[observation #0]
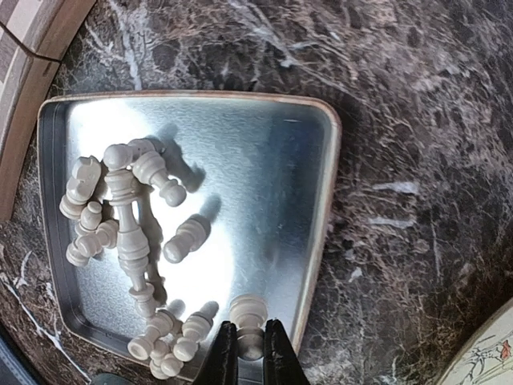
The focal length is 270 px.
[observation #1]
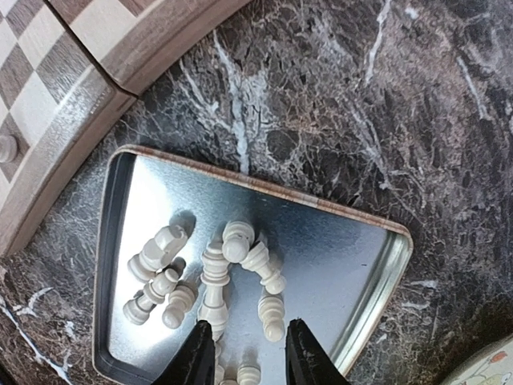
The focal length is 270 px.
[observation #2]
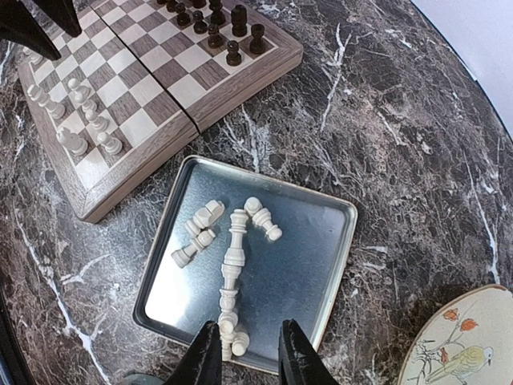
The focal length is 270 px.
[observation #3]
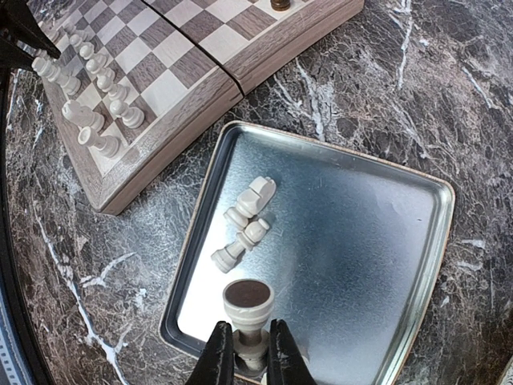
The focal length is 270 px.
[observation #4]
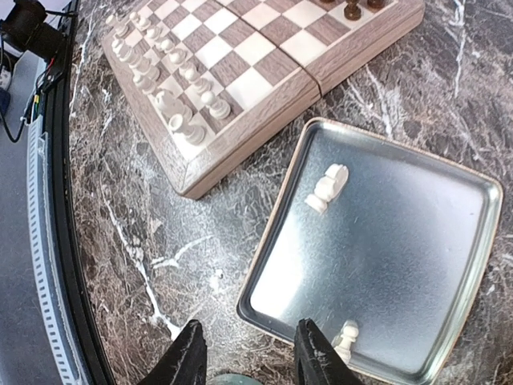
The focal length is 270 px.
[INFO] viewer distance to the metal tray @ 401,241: 18 cm
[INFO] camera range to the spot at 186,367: 7 cm
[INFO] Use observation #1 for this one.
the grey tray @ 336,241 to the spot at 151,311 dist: 12 cm
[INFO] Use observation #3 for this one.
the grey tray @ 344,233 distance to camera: 17 cm
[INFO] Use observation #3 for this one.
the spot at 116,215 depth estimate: 21 cm
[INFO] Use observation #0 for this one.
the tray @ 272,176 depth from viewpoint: 12 cm
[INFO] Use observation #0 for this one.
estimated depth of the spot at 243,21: 11 cm
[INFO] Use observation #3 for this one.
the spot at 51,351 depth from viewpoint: 21 cm
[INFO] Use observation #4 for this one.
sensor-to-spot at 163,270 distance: 24 cm
